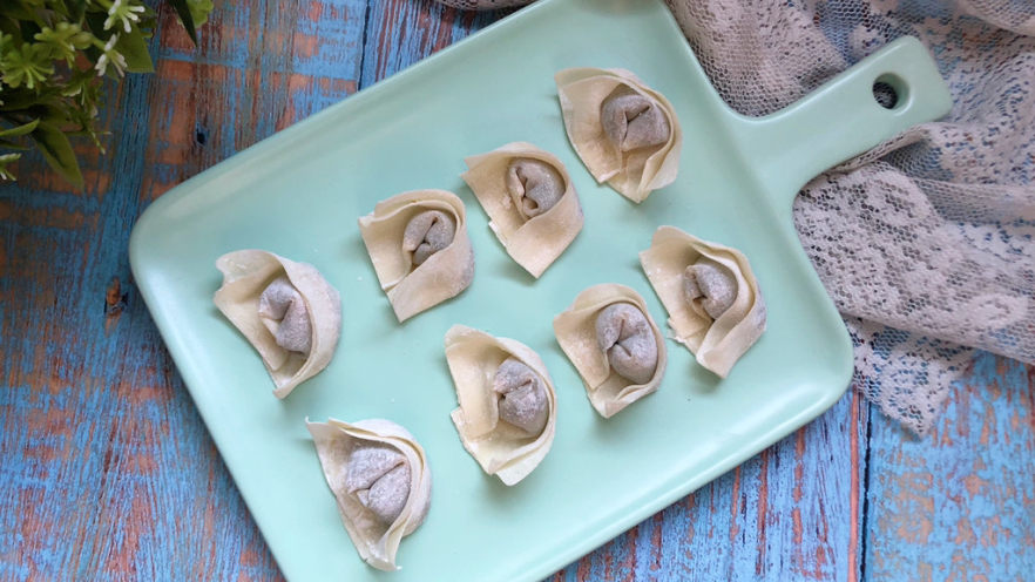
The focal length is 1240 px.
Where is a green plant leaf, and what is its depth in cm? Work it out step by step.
Position in the image: (58, 153)
Endpoints: (39, 124), (81, 187)
Span in the image = sqrt((81 - 39)**2 + (187 - 124)**2) = 76 px
True span ~ 2.2 cm
Distance = focal length * true span / span in the image = 1240 * 2.2 / 76 = 35.9 cm
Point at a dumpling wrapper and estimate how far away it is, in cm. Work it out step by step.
Position in the image: (485, 406)
Endpoints: (466, 326), (520, 480)
Span in the image = sqrt((520 - 466)**2 + (480 - 326)**2) = 163 px
True span ~ 5.6 cm
Distance = focal length * true span / span in the image = 1240 * 5.6 / 163 = 42.6 cm
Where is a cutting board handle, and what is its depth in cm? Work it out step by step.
Position in the image: (846, 116)
Endpoints: (755, 166), (935, 67)
Span in the image = sqrt((935 - 755)**2 + (166 - 67)**2) = 205 px
True span ~ 7.4 cm
Distance = focal length * true span / span in the image = 1240 * 7.4 / 205 = 44.8 cm
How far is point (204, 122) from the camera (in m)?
0.44
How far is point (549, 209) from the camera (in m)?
0.43
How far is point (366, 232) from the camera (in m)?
0.43
